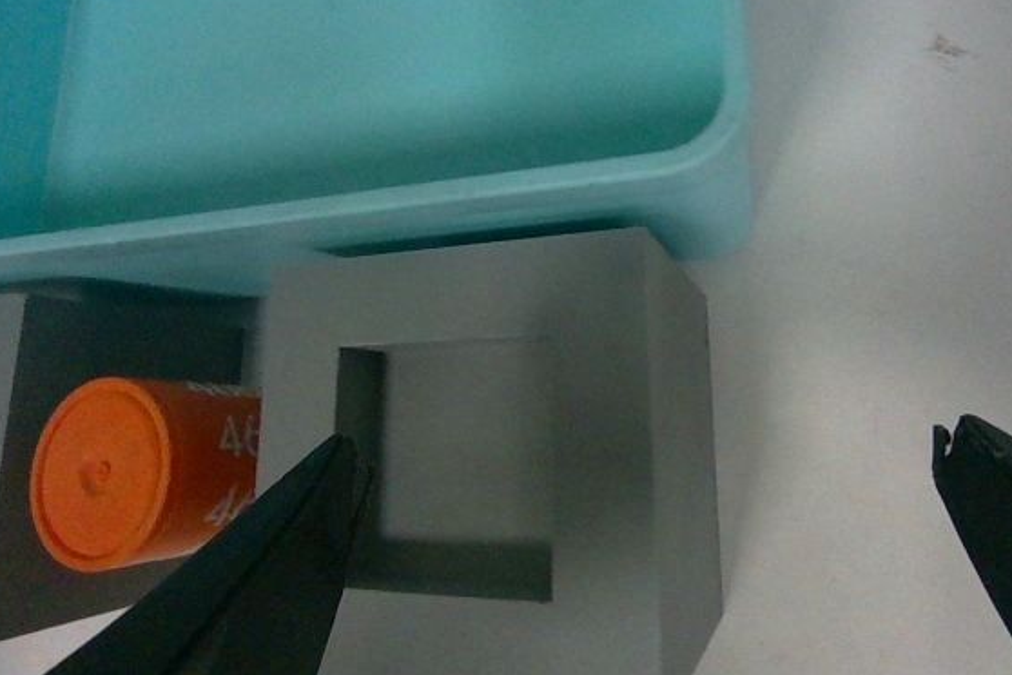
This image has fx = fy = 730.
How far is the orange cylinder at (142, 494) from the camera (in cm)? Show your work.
Physical size ≈ 4.2 cm
Endpoints: (138, 561), (149, 382)
Size in the image = sqrt((149 - 138)^2 + (561 - 382)^2) = 179 px
Distance = focal length * physical size / size in the image = 730 * 4.2 / 179 = 17.1 cm
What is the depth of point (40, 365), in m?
0.199
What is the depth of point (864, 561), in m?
0.191
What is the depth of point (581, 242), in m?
0.147
